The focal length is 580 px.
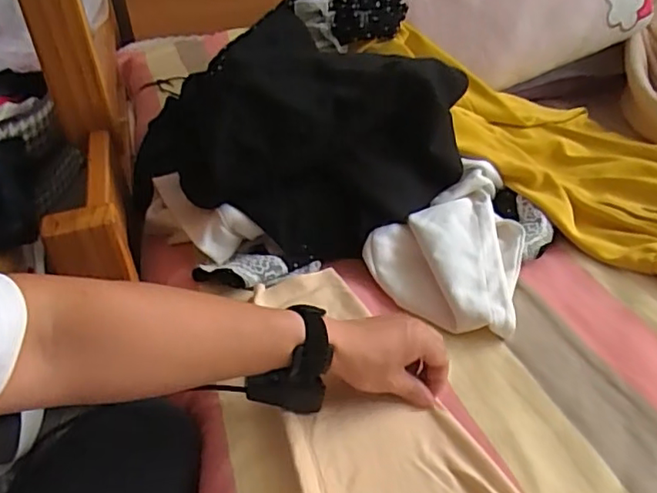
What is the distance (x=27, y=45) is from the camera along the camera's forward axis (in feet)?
4.028

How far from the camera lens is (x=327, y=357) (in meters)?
0.485

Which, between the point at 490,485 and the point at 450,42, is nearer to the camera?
the point at 490,485

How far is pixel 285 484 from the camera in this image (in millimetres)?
472

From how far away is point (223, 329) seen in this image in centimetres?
43.5

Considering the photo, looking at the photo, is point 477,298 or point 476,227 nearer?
point 477,298

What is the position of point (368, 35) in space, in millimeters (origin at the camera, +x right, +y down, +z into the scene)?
(61, -324, 894)

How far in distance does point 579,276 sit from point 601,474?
10.80 inches

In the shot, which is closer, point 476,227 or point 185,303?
point 185,303

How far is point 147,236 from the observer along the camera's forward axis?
0.834m

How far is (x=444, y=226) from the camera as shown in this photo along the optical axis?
0.728 meters

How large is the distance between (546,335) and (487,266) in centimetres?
10.5

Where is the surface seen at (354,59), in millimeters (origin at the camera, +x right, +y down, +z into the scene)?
(33, -237, 741)

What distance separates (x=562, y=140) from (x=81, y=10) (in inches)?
28.37

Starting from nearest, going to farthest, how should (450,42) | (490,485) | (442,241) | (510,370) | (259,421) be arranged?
(490,485) → (259,421) → (510,370) → (442,241) → (450,42)

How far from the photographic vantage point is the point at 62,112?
83.9 cm

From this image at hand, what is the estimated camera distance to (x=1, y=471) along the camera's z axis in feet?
2.174

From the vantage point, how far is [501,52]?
3.321 feet

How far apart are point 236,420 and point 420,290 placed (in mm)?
274

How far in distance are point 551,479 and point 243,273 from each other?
15.25 inches

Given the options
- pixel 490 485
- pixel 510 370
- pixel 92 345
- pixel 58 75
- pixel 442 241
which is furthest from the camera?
pixel 58 75

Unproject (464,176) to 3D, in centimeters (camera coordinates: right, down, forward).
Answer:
(18.4, -9.5, 79.3)

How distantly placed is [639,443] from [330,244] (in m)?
0.401
